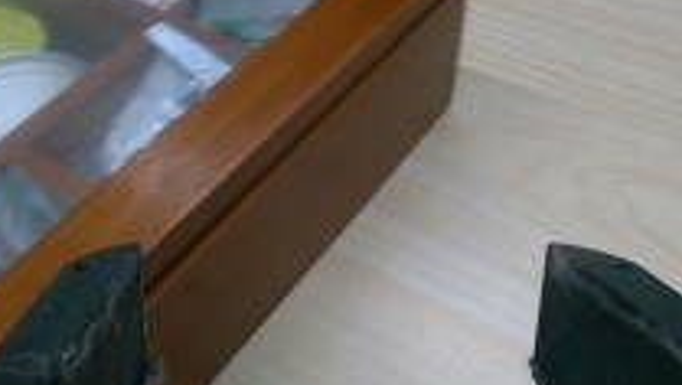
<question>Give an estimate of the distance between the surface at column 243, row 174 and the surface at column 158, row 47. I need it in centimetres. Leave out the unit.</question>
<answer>6.5</answer>
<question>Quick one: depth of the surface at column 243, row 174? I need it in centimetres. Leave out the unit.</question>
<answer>16.1</answer>
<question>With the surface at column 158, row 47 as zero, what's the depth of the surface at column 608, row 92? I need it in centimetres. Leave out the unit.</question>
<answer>6.2</answer>
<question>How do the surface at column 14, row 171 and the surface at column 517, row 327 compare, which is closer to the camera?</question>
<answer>surface at column 14, row 171</answer>
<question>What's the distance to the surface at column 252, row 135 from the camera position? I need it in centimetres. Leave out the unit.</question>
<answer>16.4</answer>
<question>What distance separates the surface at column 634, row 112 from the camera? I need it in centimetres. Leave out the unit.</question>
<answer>25.8</answer>
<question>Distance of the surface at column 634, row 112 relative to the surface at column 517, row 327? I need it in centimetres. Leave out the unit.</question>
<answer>10.1</answer>
